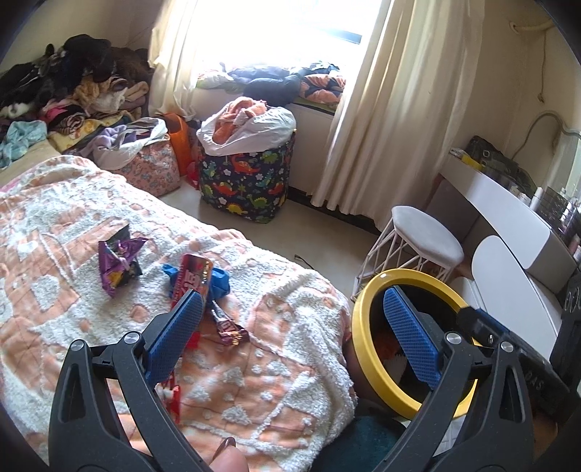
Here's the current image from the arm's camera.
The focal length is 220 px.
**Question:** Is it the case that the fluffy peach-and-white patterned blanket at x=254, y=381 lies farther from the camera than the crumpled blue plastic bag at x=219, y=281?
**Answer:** no

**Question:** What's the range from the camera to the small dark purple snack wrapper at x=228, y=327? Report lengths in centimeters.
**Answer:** 19.6 cm

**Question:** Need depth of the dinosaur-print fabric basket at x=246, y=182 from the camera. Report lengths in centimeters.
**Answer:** 106.0 cm

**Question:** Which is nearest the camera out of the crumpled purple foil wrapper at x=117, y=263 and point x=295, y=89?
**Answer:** the crumpled purple foil wrapper at x=117, y=263

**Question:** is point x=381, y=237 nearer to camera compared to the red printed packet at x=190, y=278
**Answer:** no

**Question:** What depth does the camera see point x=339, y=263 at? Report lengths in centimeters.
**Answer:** 116.3 cm

